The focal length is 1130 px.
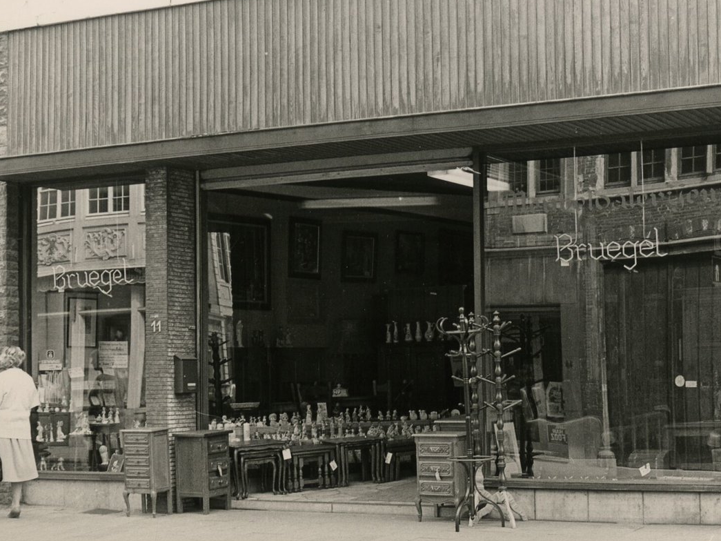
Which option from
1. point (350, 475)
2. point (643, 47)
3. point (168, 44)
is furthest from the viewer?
point (350, 475)

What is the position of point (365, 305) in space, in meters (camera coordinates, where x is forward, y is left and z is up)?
(20.24, -0.09, -0.62)

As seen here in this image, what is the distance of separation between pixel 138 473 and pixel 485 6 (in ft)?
22.2

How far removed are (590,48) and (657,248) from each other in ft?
7.43

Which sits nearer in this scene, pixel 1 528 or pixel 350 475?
pixel 1 528

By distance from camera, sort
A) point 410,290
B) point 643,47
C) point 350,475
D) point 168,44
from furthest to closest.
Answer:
point 410,290
point 350,475
point 168,44
point 643,47

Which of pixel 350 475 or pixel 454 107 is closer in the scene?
pixel 454 107

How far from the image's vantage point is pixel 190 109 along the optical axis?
13.8 m

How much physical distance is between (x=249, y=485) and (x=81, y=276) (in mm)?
3617

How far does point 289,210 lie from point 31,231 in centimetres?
433

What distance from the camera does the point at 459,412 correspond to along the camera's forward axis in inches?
659

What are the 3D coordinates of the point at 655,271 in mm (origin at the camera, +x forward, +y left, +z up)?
(12226, -3207, -10)

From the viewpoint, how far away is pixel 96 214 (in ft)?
50.2

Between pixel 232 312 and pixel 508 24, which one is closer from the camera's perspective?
pixel 508 24

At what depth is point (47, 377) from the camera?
15.7m

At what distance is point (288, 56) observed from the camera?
1323 cm

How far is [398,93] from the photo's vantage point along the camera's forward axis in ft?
41.3

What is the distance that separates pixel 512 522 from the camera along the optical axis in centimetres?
1163

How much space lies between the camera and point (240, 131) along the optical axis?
43.8ft

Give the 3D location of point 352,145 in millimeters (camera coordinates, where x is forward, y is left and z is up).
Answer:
(12979, 93, 1421)

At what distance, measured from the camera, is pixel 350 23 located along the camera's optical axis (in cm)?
1287

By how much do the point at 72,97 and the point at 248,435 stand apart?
4940mm

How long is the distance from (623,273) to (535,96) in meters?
2.20
